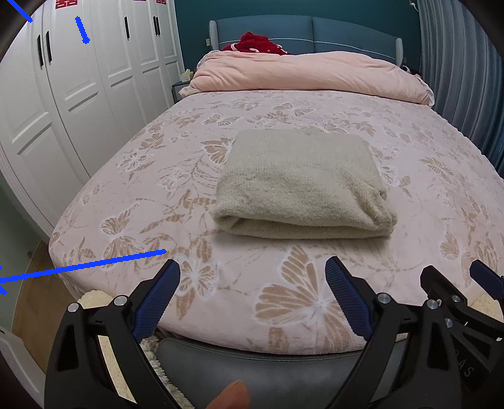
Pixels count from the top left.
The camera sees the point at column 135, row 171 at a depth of 41.1 cm.
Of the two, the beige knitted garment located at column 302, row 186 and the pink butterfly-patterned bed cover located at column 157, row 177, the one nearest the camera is the beige knitted garment.
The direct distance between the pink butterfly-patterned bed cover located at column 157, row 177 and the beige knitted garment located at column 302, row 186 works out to 30.7 cm.
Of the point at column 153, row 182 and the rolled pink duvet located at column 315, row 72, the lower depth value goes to the point at column 153, row 182.
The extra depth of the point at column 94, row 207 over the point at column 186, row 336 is 13.5 cm.
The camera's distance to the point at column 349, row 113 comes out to 60.5 cm.
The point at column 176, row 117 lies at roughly 65.4 cm from the camera.
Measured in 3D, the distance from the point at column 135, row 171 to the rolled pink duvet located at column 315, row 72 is 98.1 cm.
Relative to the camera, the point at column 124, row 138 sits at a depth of 113.2 cm.
